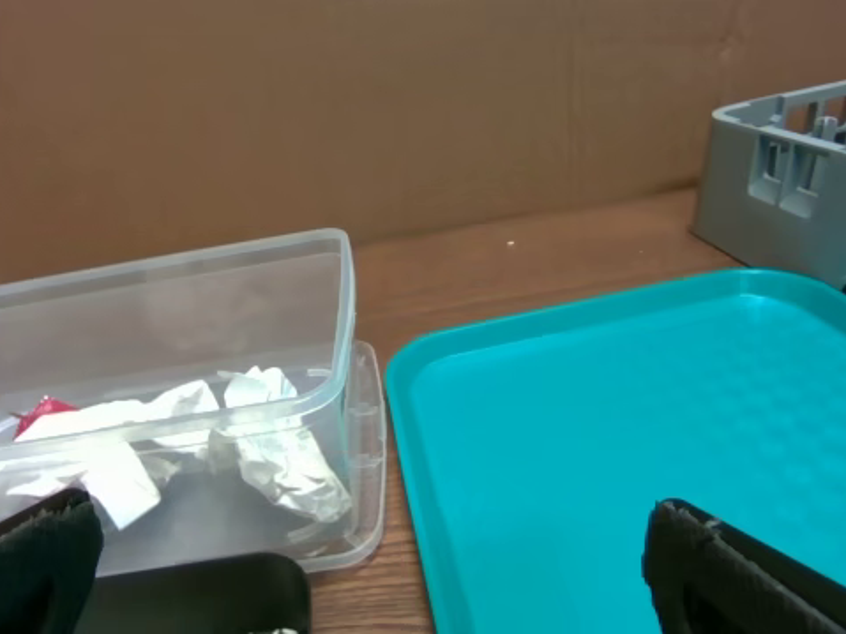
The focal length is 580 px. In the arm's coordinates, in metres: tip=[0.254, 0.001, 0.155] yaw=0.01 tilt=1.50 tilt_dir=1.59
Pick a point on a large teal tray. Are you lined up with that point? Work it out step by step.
Large teal tray: pixel (719, 389)
Going straight down, the gripper lands: below the image
Gap right in the image ≈ 0.181 m
Gap up in the image ≈ 0.203 m
Image right, in the arm's axes = (cos(yaw), sin(yaw)) = (cos(0.01), sin(0.01)) = (1.000, 0.010)
Image up, in the arm's axes = (-sin(yaw), cos(yaw)) = (-0.010, 1.000)
Move = gap right * image right + gap up * image up = 0.181 * (1.000, 0.010) + 0.203 * (-0.010, 1.000) = (0.179, 0.205) m
Goal = tip + move = (0.254, 0.001) + (0.179, 0.205) = (0.433, 0.206) m
Length of the move = sqrt(0.179^2 + 0.205^2) = 0.272 m
Lined up (within 0.02 m)? 0.272 >= 0.02, so no
